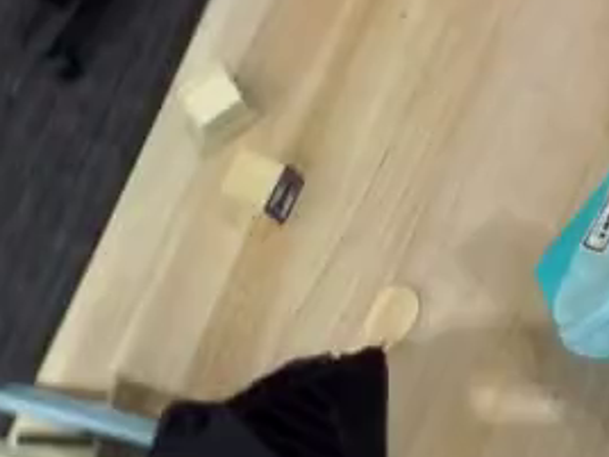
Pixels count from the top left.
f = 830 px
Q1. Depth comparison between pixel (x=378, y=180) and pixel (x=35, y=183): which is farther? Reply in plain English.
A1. Of pixel (x=378, y=180) and pixel (x=35, y=183), the one with the larger depth is pixel (x=35, y=183).

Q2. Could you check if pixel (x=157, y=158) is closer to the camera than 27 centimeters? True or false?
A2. false

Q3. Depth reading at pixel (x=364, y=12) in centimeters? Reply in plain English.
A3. Relative to the camera, pixel (x=364, y=12) sits at a depth of 49.4 centimeters.

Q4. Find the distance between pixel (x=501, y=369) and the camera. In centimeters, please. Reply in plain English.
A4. The camera sees pixel (x=501, y=369) at a depth of 41.4 centimeters.

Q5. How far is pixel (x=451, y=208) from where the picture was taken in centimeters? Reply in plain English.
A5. Pixel (x=451, y=208) appears at a camera distance of 44.6 centimeters.

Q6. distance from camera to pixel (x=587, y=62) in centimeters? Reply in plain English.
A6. Seen from the camera, pixel (x=587, y=62) lies at a depth of 44.2 centimeters.

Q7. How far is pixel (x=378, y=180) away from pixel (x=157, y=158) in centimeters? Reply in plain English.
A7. The segment joining pixel (x=378, y=180) and pixel (x=157, y=158) has a length of 13.9 centimeters.

